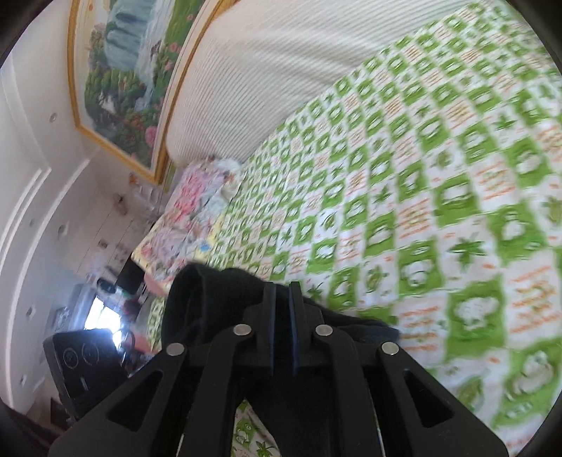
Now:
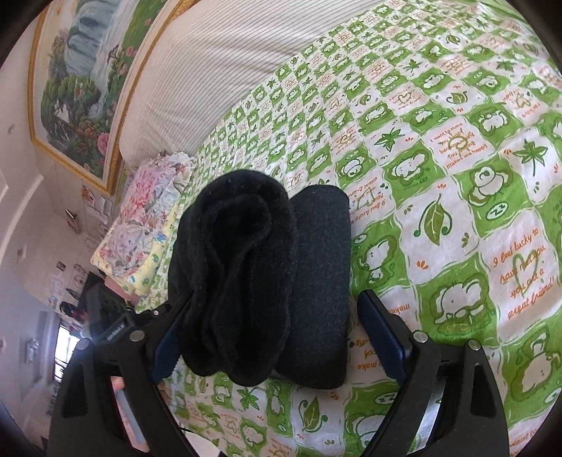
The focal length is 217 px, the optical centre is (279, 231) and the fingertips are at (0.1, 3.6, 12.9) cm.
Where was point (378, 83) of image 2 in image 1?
[460, 137]
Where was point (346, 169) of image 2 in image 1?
[409, 271]
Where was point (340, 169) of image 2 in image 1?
[402, 267]
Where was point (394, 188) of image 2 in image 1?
[450, 334]
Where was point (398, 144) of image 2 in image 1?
[475, 268]
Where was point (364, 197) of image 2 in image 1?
[417, 326]
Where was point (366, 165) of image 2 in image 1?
[432, 280]
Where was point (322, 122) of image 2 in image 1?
[389, 172]
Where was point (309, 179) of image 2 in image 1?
[366, 255]
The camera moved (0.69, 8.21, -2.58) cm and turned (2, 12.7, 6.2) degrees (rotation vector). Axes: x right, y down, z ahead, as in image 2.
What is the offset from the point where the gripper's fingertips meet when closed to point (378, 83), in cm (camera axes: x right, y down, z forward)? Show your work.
Match in image 1: (460, 137)
Lens distortion: too large to triangulate
Depth: about 19.9 cm
Right of the camera: about 12.2 cm
Down from the camera: about -18.3 cm
Offset = (right, down, depth) - fingertips = (12.2, -18.3, 19.9) - (0.1, 3.6, 12.9) = (12.1, -21.9, 7.0) cm
Would closing now pinch that exact spot? no
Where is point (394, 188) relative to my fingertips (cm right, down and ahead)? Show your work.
Match in image 1: (450, 334)
Lens distortion: too large to triangulate
Depth: about 12.9 cm
Right of the camera: about 7.8 cm
Down from the camera: about -2.9 cm
Offset = (right, down, depth) - fingertips = (7.8, -2.9, 12.9) - (0.1, 3.6, 12.9) = (7.7, -6.5, 0.0) cm
Would closing now pinch that exact spot? no
